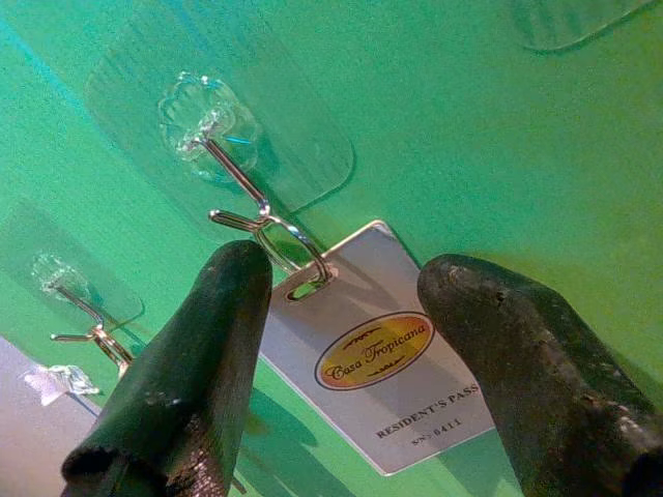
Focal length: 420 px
Point column 413, row 284 sits 11.7 centimetres from the camera.
Measured point to point, point column 398, row 388 and point column 423, row 320 are 3.0 centimetres apart.
In camera coordinates, point column 423, row 320 has a depth of 12.3 centimetres.
Along the camera's viewing axis, point column 471, row 52 is 8.4 centimetres out.
Point column 438, row 90 and point column 568, row 213 sit about 4.2 centimetres from each other.
